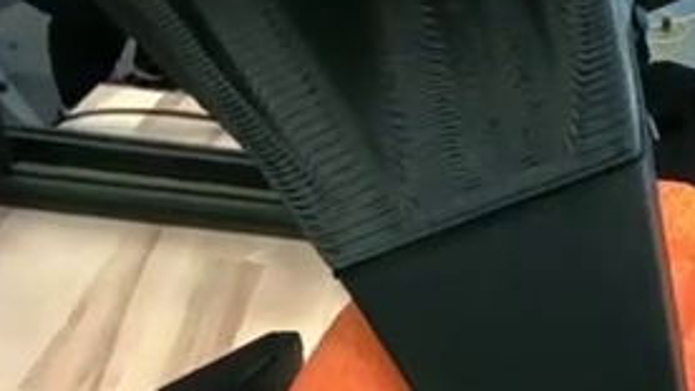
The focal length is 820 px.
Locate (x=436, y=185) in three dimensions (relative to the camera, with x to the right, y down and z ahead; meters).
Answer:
(0.007, -0.001, 0.064)

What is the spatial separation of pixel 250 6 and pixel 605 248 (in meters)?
0.037

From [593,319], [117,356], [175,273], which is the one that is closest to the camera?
[593,319]

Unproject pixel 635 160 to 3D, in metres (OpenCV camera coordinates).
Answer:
(0.021, -0.003, 0.059)

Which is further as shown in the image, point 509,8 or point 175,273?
point 175,273

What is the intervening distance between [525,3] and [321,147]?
0.020 metres

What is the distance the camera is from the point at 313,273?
0.514 m

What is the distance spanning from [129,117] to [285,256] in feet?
0.665

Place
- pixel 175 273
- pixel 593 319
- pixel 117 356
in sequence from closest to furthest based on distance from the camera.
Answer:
pixel 593 319
pixel 117 356
pixel 175 273

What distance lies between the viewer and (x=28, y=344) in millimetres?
454

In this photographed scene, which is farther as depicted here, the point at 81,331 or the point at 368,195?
the point at 81,331

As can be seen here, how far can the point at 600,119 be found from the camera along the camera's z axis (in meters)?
0.060

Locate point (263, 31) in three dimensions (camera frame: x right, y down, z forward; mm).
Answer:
(-7, -14, 72)

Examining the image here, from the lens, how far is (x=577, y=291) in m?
0.059

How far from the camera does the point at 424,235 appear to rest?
6.4cm

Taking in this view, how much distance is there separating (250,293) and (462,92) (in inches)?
17.30

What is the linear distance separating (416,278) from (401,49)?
19 mm

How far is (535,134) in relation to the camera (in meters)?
0.062

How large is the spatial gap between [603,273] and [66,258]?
495 mm

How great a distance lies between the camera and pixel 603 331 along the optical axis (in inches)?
2.30

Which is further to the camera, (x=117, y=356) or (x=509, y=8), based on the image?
(x=117, y=356)

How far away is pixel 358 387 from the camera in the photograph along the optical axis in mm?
72

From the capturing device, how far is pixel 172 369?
440 mm
